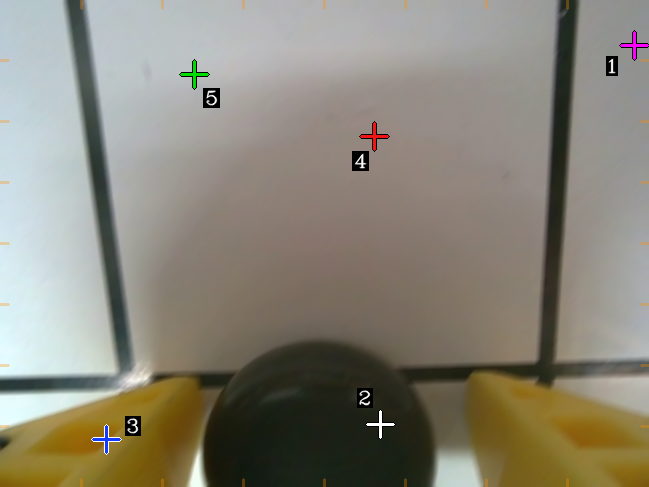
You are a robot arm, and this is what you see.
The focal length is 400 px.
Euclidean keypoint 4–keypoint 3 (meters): 0.077
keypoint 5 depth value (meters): 0.083
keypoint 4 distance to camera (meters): 0.084
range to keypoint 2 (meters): 0.076
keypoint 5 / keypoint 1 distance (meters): 0.090
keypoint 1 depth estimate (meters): 0.080
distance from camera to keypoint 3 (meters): 0.070
